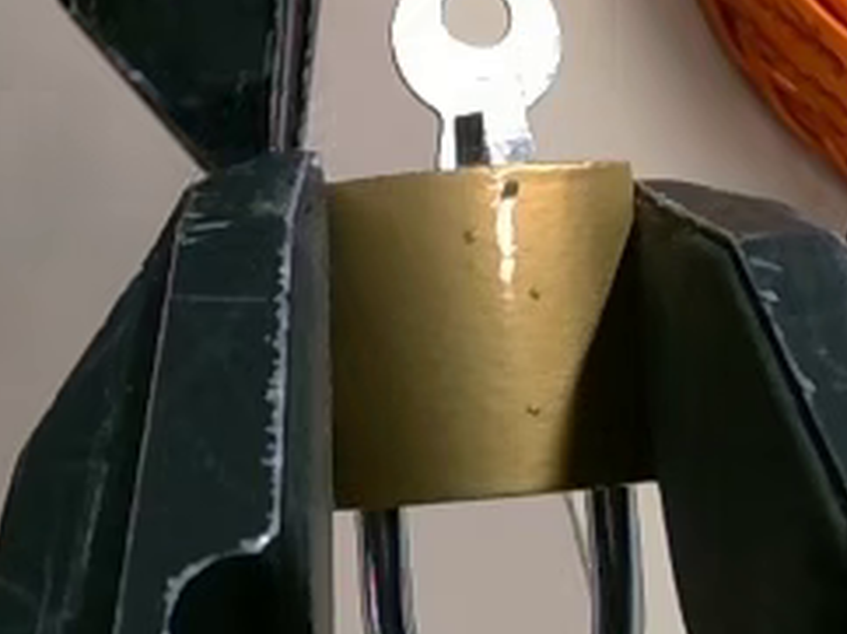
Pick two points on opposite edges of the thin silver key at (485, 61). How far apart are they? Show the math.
Real span ≈ 1.3 cm
Opposite edges: (393, 61), (558, 61)
Span in pixels = 558 − 393 = 165 px
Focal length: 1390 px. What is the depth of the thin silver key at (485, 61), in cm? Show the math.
Depth = focal length × real span / span in pixels = 1390 × 1.3 / 165 = 11.0 cm
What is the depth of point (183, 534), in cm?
6.1
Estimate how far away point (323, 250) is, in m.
0.093
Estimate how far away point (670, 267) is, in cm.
9.1
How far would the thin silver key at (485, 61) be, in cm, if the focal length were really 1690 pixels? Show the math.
Depth = focal length × real span / span in pixels = 1690 × 1.3 / 165 = 13.3 cm
